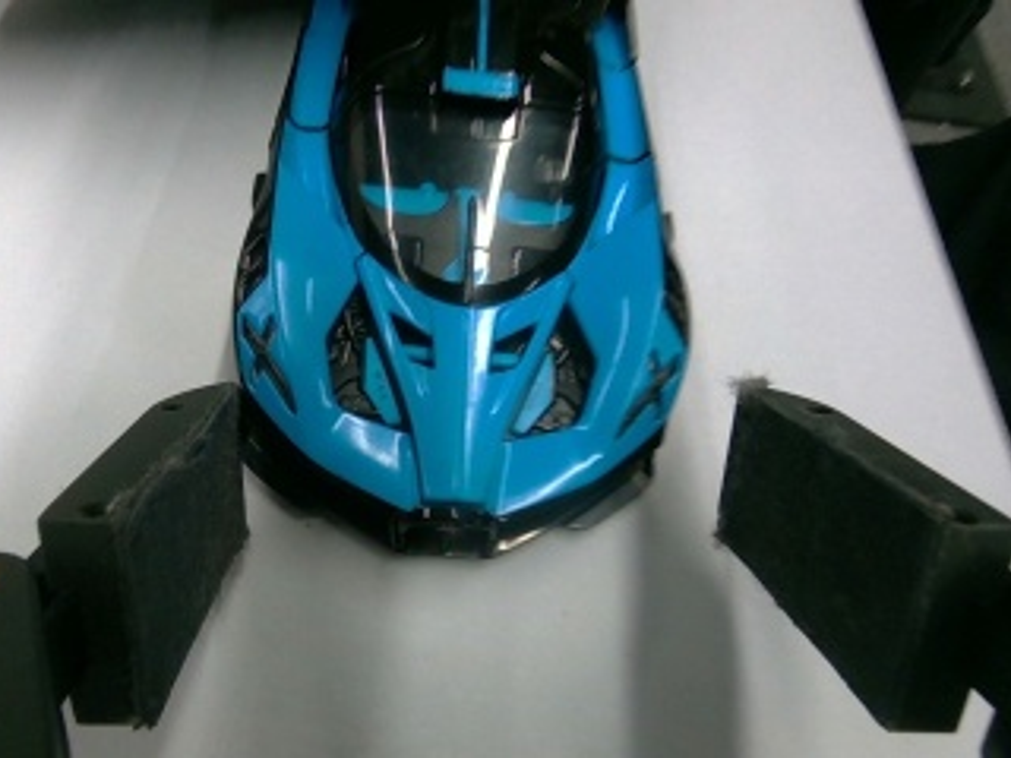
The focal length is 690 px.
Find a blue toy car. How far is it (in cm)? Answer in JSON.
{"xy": [462, 314], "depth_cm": 9.1}
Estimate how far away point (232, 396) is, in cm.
9.1
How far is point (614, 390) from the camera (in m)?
0.09
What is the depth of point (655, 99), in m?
0.16
